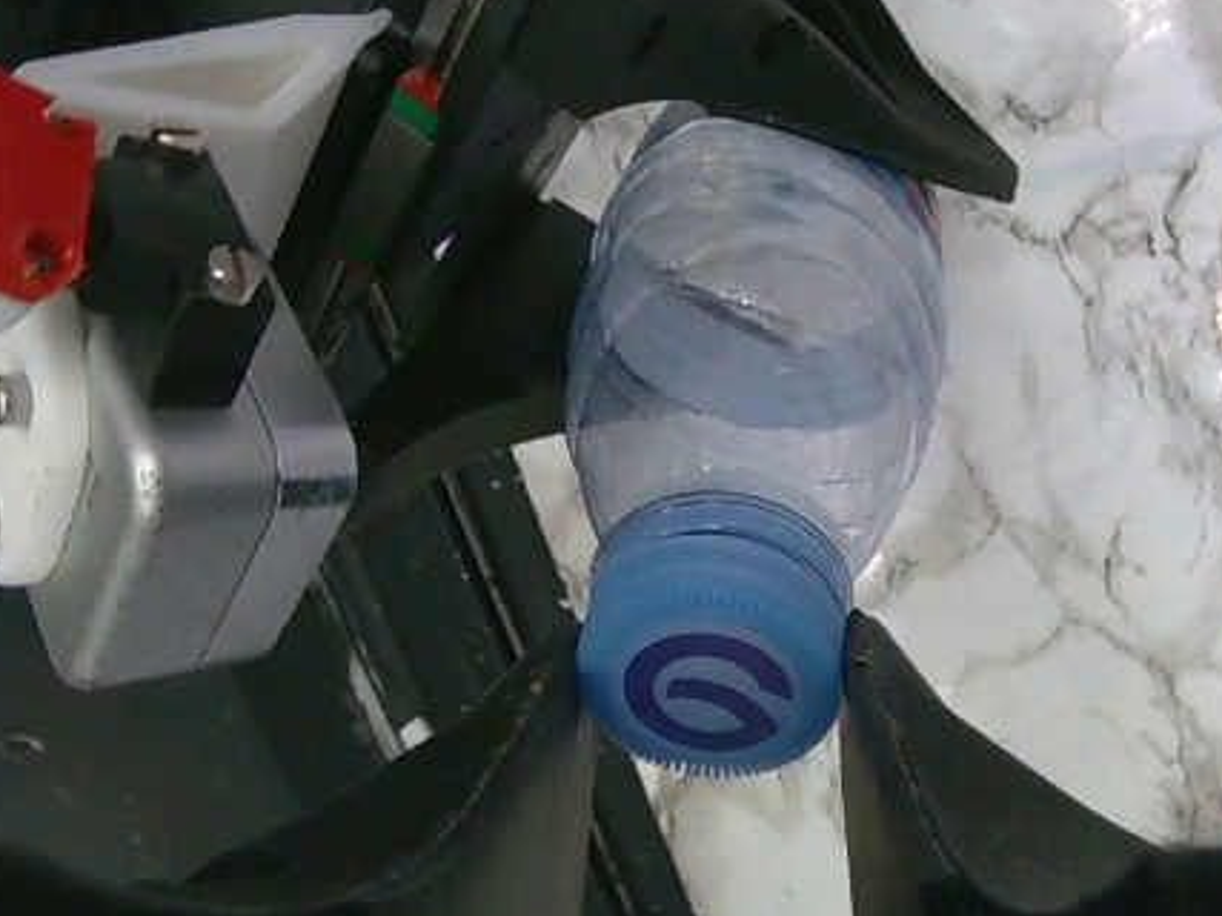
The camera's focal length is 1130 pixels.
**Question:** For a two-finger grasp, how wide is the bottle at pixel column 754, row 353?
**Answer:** Best guess: 5.2 cm.

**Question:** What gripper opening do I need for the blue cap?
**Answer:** Close to 3.0 cm.

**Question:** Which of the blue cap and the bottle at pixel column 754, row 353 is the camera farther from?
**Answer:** I'd go with the bottle.

